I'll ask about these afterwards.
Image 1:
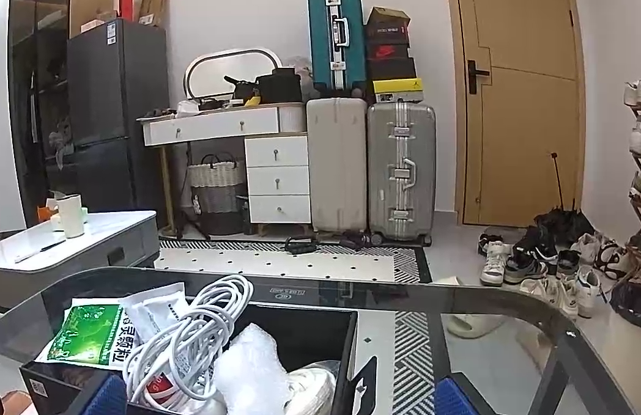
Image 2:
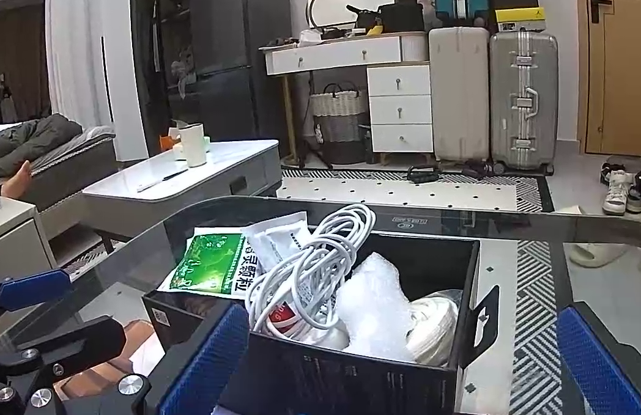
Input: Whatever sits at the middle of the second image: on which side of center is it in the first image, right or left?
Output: left
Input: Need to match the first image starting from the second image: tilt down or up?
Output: up
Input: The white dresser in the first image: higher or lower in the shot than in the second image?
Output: lower
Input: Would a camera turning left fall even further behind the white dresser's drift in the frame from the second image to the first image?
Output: no
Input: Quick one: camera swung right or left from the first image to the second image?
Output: left
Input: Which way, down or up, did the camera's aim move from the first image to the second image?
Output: down
